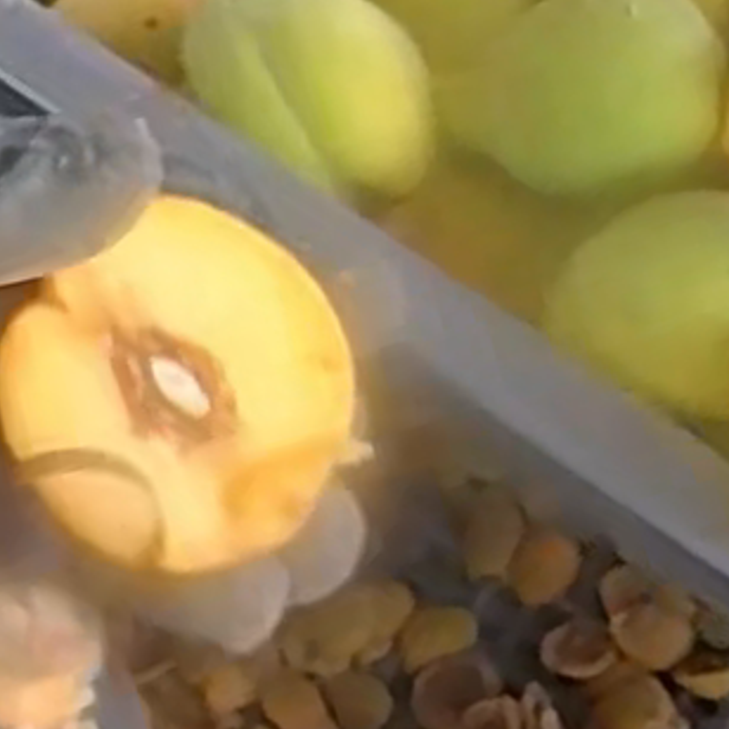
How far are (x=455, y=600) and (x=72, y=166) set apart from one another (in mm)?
606

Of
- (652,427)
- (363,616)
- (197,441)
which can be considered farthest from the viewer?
(363,616)

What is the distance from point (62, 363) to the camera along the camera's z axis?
263 mm

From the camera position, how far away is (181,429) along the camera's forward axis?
0.860ft

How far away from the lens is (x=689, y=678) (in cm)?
79.2

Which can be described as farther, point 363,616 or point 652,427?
point 363,616

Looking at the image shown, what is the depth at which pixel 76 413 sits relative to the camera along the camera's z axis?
0.26m

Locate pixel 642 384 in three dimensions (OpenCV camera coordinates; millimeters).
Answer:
(57, 4, 346)

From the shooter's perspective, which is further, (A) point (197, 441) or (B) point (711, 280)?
(B) point (711, 280)

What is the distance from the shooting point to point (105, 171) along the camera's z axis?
0.804ft

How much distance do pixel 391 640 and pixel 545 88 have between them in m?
0.47

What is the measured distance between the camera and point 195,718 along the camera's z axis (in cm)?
76.4

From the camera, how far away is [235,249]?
0.855 feet

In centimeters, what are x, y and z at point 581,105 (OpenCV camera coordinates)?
(4.9, -5.8, 37.3)

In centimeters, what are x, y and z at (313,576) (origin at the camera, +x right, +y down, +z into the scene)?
(-0.8, 3.5, 28.3)

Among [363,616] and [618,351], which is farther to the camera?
[363,616]

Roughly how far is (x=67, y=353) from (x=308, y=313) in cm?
3.8

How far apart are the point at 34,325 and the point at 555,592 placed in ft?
1.90

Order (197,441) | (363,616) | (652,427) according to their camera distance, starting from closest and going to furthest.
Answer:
(197,441), (652,427), (363,616)

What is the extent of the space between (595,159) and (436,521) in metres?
0.48

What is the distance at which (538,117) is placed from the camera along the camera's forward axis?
0.38 m

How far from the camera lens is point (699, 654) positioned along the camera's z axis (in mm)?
794

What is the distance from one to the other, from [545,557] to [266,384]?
22.47 inches
